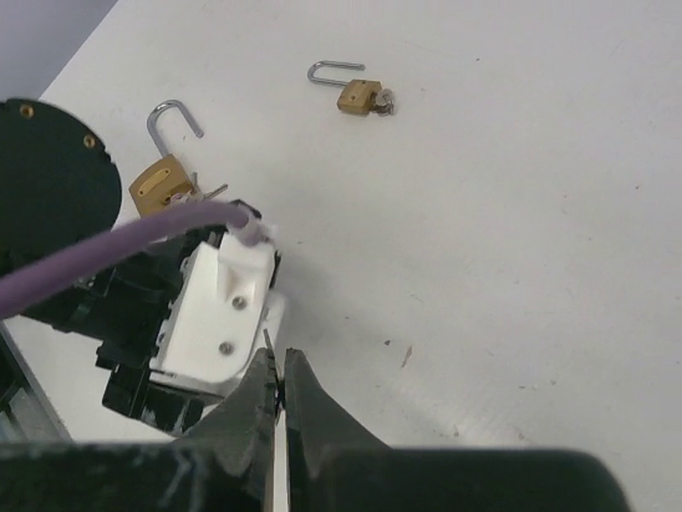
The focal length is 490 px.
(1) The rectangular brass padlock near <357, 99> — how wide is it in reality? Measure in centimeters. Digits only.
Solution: 2.9
